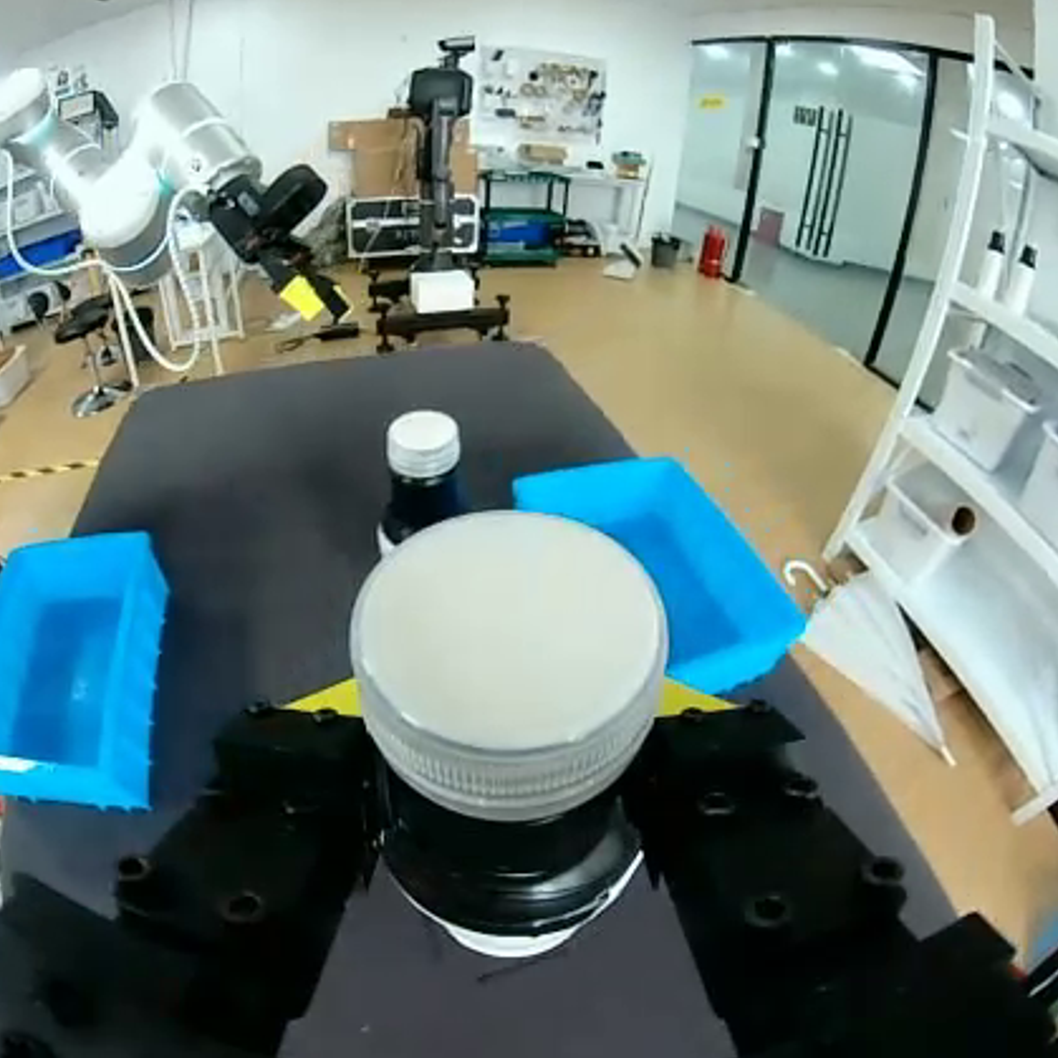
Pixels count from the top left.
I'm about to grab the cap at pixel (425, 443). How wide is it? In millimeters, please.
39 mm
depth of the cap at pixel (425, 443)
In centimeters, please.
28.4 cm
